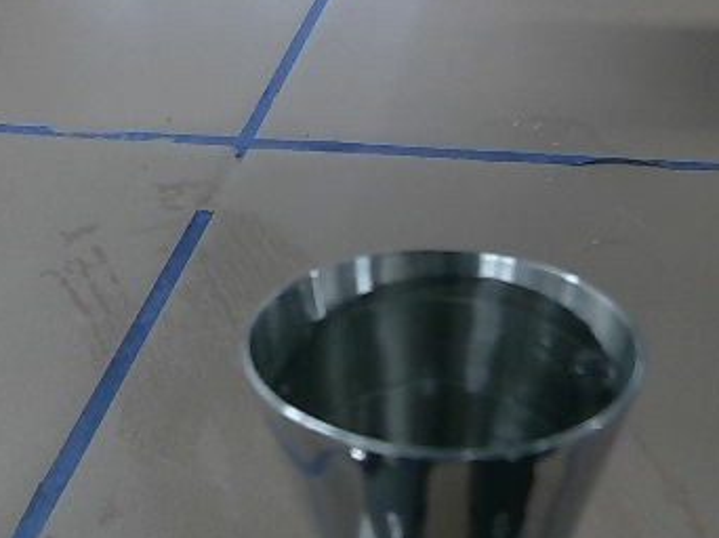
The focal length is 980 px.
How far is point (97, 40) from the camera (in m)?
0.739
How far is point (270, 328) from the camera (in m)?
0.152
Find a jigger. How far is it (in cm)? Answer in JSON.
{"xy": [446, 389], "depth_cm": 16.8}
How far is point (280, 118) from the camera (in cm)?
62.5
